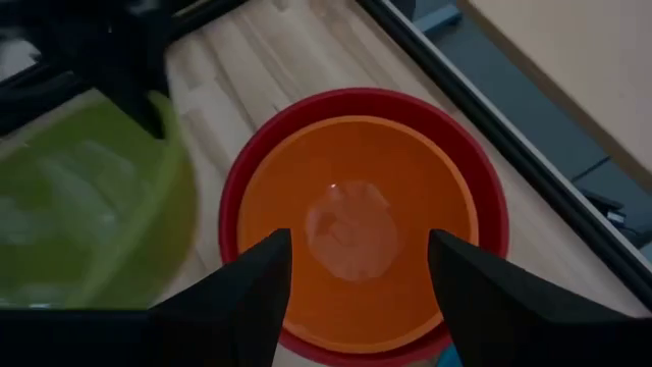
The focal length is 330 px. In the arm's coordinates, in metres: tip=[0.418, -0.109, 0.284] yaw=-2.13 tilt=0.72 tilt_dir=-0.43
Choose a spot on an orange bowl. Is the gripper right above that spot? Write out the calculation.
Orange bowl: pixel (356, 224)
Where the gripper would land: (363, 286)
Error right in the image ≈ -0.007 m
Error up in the image ≈ 0.069 m
Image right, in the arm's axes = (cos(yaw), sin(yaw)) = (cos(-2.13), sin(-2.13)) = (-0.531, -0.848)
Image up, in the arm's axes = (-sin(yaw), cos(yaw)) = (0.848, -0.531)
Move = error right × image right + error up × image up = -0.007 × (-0.531, -0.848) + 0.069 × (0.848, -0.531) = (0.062, -0.031) m
Target = tip + move = (0.418, -0.109) + (0.062, -0.031) = (0.480, -0.140) m
Distance to move = √(0.062² + (-0.031)²) = 0.069 m
Lined up (within 0.02 m)? 0.069 ≥ 0.02, so no
